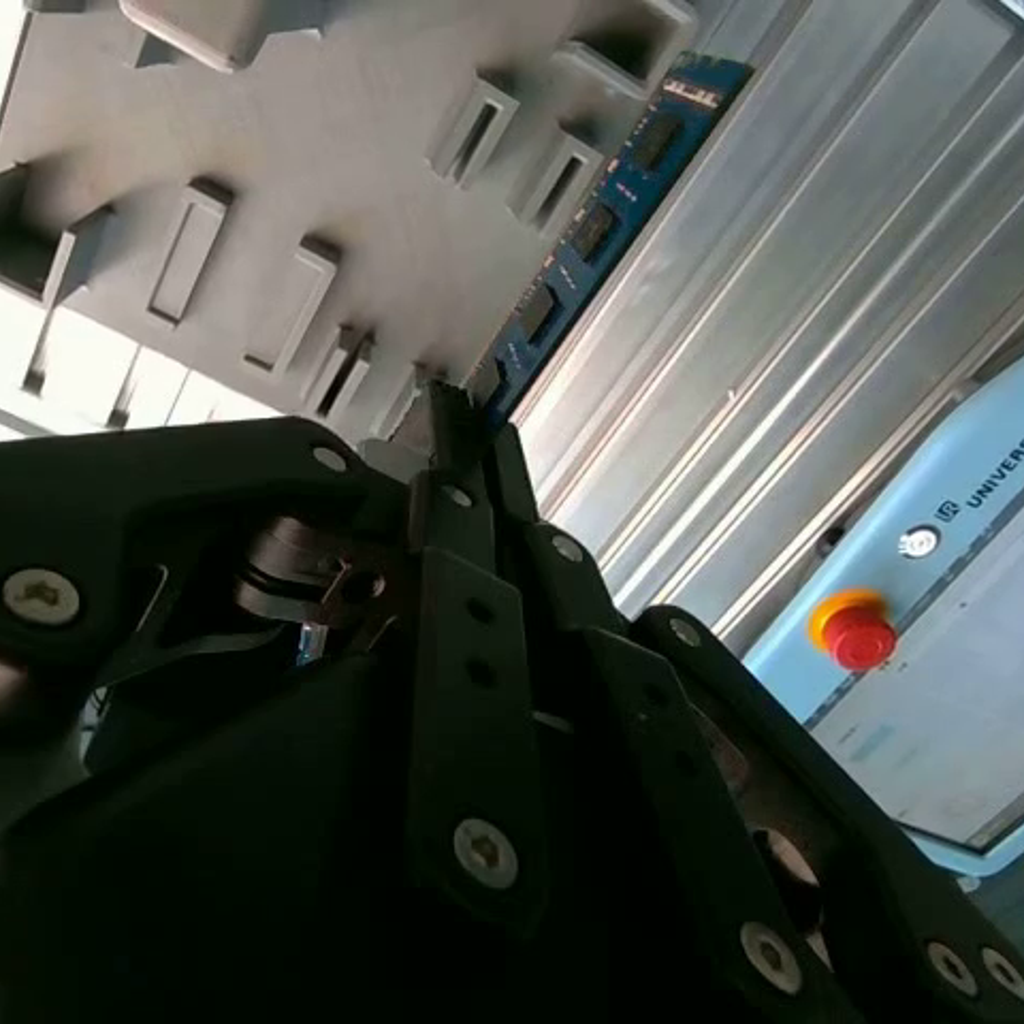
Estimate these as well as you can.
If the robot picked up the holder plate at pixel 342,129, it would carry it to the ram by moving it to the right in the frame.
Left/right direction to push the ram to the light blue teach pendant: right.
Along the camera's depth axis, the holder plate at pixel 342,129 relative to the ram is farther.
